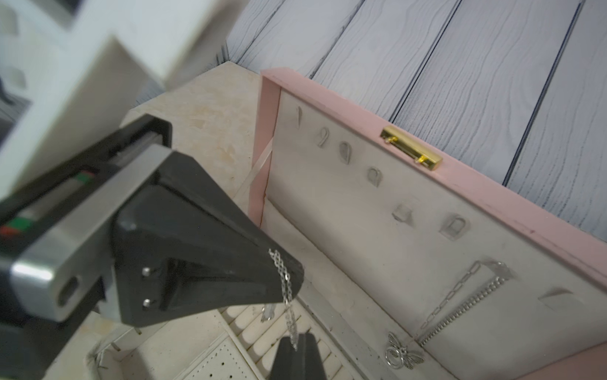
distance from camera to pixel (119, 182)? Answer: 82 millimetres
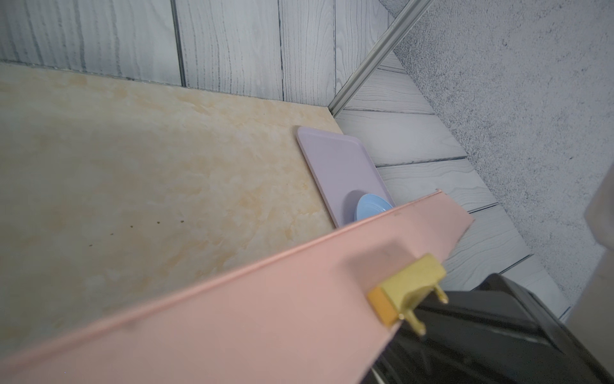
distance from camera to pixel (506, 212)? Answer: 500 millimetres
